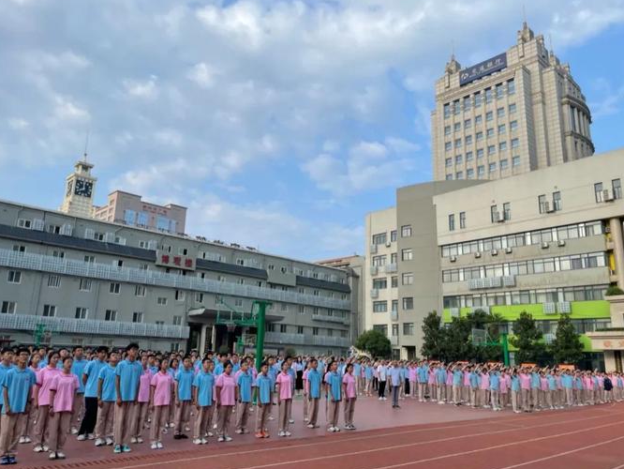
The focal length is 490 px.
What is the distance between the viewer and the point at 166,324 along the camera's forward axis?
126 ft

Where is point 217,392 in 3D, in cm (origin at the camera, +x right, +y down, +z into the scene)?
(-200, 335, 1048)

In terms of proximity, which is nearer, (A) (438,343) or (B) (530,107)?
(A) (438,343)

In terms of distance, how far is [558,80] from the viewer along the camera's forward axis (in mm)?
61083

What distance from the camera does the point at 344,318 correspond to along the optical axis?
5268 centimetres

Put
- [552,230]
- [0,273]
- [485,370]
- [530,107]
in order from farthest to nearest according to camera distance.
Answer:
[530,107] > [552,230] > [0,273] > [485,370]

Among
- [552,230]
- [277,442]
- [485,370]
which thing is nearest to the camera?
[277,442]

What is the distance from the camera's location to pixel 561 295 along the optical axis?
35.9 m

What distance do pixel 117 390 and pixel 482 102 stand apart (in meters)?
63.3

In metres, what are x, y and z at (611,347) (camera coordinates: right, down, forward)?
(18.50, 6.98, 30.69)

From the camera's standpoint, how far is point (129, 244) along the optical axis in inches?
1479

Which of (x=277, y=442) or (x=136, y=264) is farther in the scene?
(x=136, y=264)

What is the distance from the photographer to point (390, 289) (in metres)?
48.9

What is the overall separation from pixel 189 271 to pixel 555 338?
28.2m

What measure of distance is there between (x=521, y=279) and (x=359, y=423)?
28911mm

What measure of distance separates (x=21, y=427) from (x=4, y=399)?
3.03 feet

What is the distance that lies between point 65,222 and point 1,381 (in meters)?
29.7

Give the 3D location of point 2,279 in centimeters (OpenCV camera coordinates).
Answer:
(-1965, 283, 3118)

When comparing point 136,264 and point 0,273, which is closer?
point 0,273

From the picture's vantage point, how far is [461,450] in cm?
1002

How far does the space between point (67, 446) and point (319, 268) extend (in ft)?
143

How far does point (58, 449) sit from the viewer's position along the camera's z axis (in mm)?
8046

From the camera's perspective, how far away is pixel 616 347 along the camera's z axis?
30394 millimetres
